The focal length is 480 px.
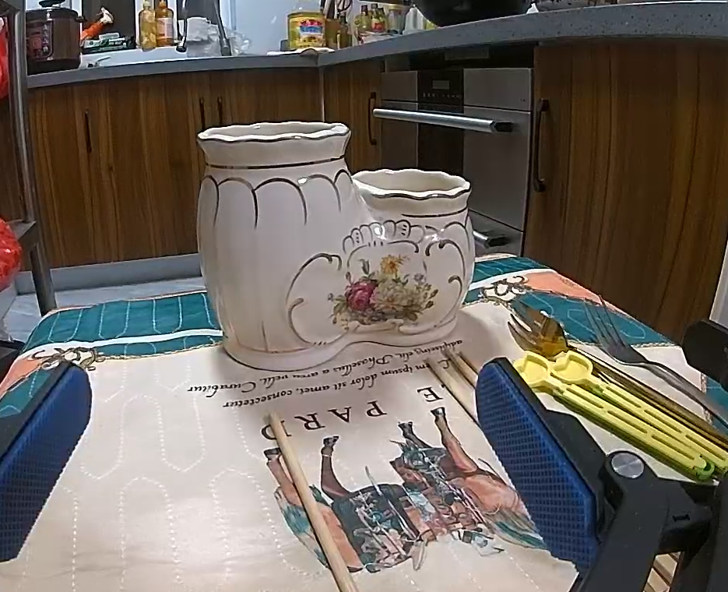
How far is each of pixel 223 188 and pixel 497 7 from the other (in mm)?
1177

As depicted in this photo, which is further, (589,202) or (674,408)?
(589,202)

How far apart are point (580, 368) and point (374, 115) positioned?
1.03m

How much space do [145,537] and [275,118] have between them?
1602 millimetres

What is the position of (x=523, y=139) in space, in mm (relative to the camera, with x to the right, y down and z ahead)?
(282, -256, 762)

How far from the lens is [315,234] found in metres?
0.24

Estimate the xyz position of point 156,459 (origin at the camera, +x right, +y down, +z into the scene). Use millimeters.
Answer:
(-89, 76, 192)

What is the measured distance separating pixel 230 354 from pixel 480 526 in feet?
0.58

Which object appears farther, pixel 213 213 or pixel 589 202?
pixel 589 202

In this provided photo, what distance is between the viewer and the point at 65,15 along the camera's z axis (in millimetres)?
1240

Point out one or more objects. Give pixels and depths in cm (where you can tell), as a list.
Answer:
- oven [455, 136]
- single wooden chopstick [339, 565]: 15.3 cm
- white ceramic two-pot utensil holder [331, 237]: 24.3 cm

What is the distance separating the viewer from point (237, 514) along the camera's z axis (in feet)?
0.56

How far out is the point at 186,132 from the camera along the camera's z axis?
146.0 centimetres

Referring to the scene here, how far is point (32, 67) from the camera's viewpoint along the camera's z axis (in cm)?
120.7

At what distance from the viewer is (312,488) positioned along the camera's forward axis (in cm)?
18.8

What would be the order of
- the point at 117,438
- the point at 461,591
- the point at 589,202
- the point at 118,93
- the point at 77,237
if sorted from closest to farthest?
the point at 461,591, the point at 117,438, the point at 589,202, the point at 118,93, the point at 77,237

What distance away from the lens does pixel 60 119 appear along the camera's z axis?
125.9 centimetres

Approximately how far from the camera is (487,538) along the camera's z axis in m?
0.16
